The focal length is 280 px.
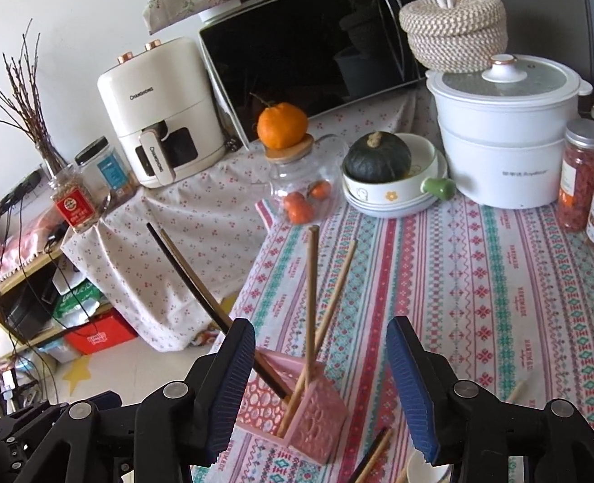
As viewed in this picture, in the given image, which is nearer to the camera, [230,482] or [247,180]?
[230,482]

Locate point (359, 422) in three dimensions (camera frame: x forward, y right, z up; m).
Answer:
(0.300, 0.060, -0.183)

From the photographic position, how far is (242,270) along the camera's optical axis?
2.653 ft

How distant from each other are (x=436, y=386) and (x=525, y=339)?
0.299 metres

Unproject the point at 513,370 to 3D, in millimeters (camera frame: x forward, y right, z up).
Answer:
(269, 215, -133)

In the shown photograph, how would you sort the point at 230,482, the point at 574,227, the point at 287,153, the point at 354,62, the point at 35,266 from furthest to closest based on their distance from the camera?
the point at 35,266 → the point at 354,62 → the point at 287,153 → the point at 574,227 → the point at 230,482

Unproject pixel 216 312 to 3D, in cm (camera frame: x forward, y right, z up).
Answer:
(26.6, -6.6, -5.8)

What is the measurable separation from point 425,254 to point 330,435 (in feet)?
0.877

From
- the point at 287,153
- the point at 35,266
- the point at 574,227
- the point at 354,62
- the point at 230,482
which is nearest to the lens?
the point at 230,482

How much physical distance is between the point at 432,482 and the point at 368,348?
17.2 centimetres

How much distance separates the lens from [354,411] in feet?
1.021

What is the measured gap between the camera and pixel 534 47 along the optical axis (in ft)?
1.576

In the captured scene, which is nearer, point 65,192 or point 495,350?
point 495,350

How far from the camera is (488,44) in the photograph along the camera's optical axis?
0.351m

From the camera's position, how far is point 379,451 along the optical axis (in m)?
0.266

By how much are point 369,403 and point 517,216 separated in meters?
0.331

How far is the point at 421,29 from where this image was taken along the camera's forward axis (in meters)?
0.379

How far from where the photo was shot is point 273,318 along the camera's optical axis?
1.452 ft

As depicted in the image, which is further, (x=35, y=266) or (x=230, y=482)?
(x=35, y=266)

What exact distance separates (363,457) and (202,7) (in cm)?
63.3

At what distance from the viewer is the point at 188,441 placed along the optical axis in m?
0.069

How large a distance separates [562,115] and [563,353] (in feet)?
0.922

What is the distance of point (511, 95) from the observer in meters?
0.325
